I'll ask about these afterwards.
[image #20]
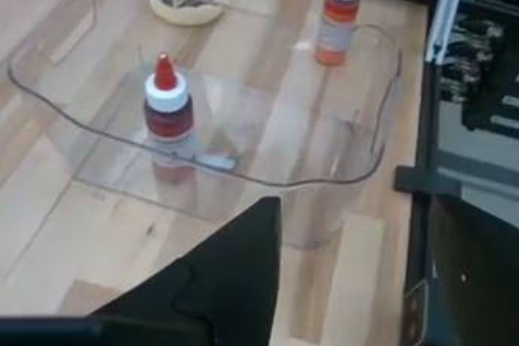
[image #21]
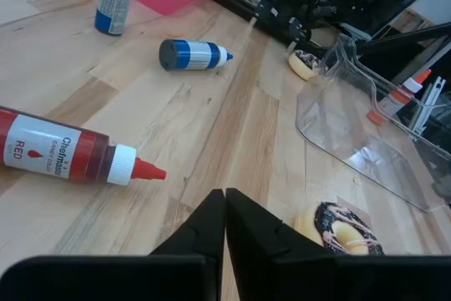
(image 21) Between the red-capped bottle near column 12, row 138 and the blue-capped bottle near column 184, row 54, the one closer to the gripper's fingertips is the red-capped bottle.
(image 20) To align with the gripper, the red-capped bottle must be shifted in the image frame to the right.
